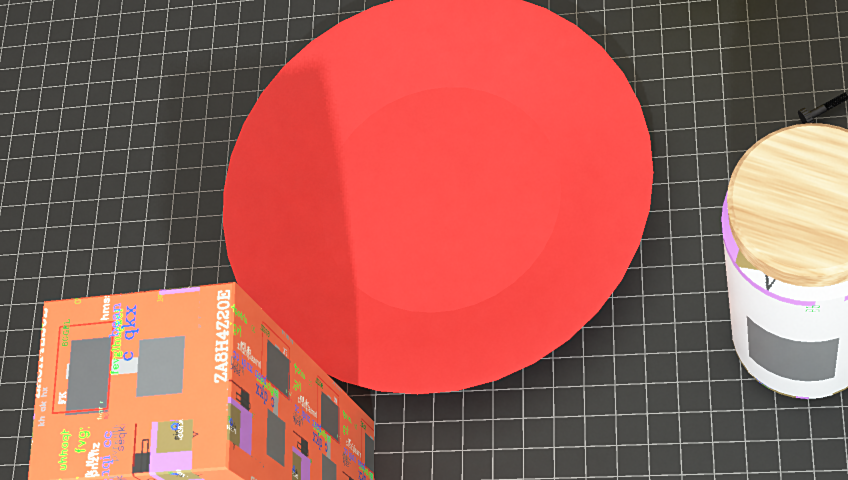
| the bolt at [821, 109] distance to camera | 659 millimeters |
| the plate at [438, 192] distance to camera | 691 millimeters |
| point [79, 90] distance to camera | 767 millimeters |
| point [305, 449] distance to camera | 549 millimeters |
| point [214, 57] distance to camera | 755 millimeters |
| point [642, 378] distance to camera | 638 millimeters |
